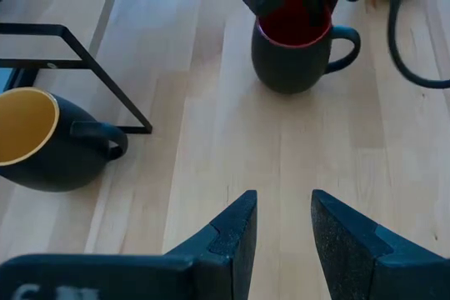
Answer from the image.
distance gripper fingertips→the yellow-lined mug?
[A] 155 millimeters
[B] 263 millimeters
B
